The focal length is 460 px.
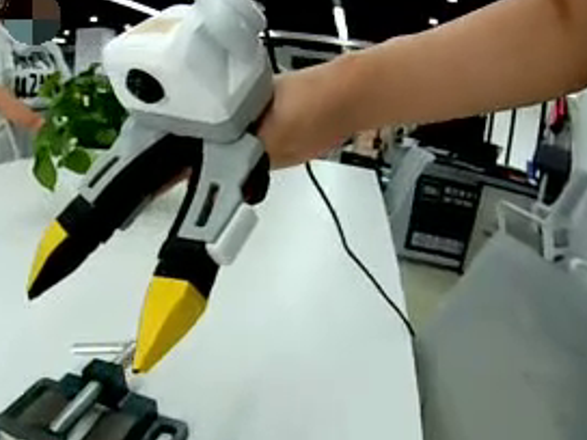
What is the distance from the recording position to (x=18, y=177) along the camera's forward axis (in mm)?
1120

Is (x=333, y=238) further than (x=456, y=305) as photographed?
Yes

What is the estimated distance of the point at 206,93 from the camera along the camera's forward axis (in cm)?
22.1

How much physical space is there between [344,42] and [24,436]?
22.984ft

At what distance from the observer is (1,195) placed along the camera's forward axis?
913 millimetres

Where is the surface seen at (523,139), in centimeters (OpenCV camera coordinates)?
(303.6, -115.9, 538.8)

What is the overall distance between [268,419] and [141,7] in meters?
6.71

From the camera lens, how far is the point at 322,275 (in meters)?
0.68

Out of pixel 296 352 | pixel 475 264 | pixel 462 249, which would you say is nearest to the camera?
pixel 296 352

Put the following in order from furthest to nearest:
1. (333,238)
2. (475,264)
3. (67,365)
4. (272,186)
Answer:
(272,186) → (333,238) → (475,264) → (67,365)

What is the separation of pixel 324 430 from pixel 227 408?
0.270ft

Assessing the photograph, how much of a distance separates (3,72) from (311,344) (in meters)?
1.62

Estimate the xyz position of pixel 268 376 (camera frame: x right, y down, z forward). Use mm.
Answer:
(-20, 142, 400)

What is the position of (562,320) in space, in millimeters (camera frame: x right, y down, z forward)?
(236, 70, 338)

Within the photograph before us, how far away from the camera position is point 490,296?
1.430 feet

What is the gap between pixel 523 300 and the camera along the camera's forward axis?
15.50 inches

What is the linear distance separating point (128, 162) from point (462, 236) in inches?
129.67

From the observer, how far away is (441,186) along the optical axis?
10.584 feet

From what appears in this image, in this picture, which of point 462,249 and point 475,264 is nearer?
point 475,264

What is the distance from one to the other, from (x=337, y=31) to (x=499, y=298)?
6725 mm

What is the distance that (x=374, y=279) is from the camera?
0.63m

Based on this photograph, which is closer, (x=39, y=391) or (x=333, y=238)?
(x=39, y=391)

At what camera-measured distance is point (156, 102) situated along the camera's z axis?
23.4 centimetres
